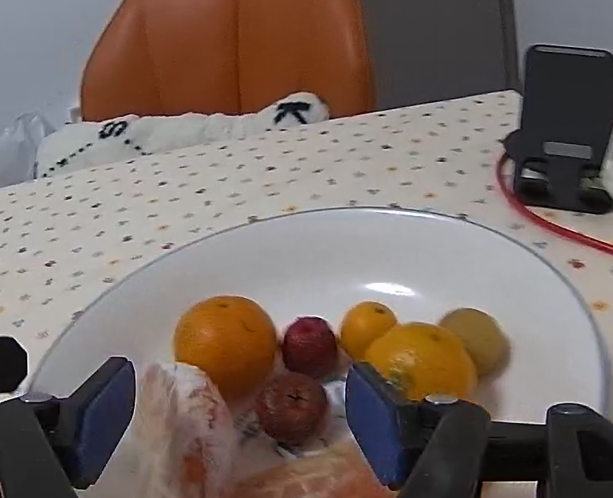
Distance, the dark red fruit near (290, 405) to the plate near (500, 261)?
104 mm.
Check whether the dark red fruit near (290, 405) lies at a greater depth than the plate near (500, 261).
No.
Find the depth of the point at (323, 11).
690 mm.
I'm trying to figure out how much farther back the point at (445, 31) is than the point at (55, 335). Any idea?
1347 mm.
